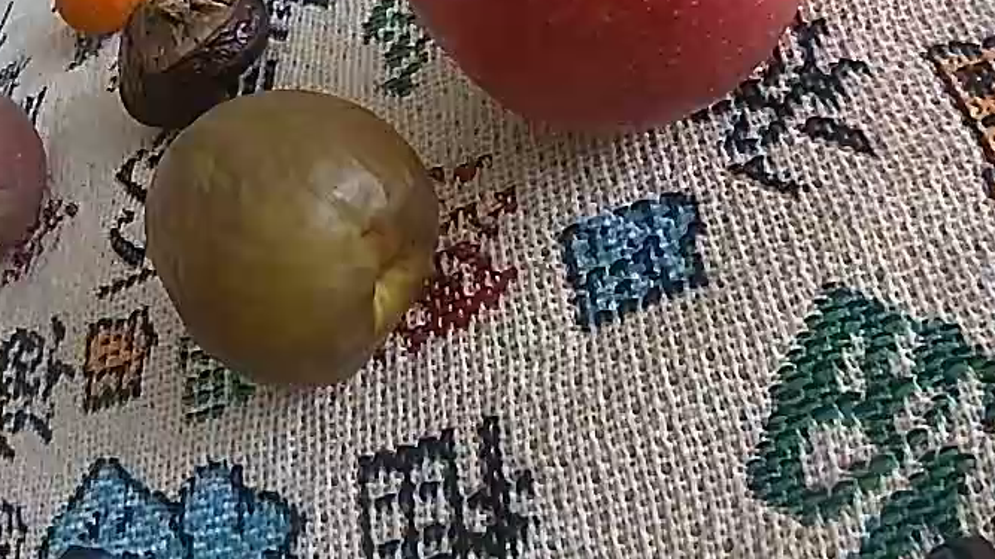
- object width the dark fruit at <293, 213> (mm): 47
- depth of the dark fruit at <293, 213> (mm): 132
